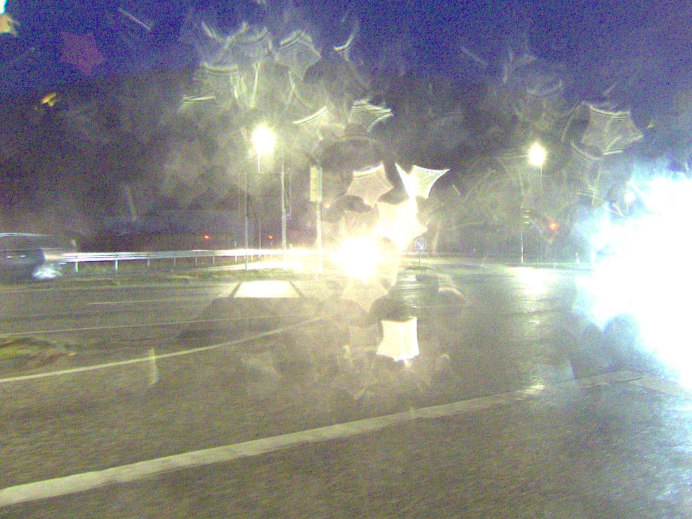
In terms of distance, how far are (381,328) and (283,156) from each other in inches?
492

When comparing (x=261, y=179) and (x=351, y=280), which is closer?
(x=351, y=280)

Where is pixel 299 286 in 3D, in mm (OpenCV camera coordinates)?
(-1127, 611, 14018)

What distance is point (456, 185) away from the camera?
2522cm

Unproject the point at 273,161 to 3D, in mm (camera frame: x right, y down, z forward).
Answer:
(-2473, -3226, 19836)

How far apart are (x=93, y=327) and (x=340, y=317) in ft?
12.0

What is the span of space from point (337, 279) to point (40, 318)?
8502 millimetres

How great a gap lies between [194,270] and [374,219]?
10.7 metres

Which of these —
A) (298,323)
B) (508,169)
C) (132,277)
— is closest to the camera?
(298,323)

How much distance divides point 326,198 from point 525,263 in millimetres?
19851

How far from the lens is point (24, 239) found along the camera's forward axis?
16574 mm

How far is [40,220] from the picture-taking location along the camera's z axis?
85.0 feet

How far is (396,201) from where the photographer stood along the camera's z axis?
25.8 metres

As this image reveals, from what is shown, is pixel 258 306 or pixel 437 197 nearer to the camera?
pixel 258 306

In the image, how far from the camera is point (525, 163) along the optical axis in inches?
1380

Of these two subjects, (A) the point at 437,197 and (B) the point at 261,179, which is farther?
(A) the point at 437,197

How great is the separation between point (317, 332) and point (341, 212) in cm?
5542

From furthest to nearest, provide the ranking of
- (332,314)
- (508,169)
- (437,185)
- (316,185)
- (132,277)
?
(508,169) → (437,185) → (316,185) → (132,277) → (332,314)

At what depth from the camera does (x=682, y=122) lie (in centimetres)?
2147

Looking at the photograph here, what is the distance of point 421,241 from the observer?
25.9 metres

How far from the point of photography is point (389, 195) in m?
25.8

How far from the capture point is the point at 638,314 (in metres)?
10.3

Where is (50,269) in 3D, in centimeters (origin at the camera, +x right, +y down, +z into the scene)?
(-871, 30, 1699)
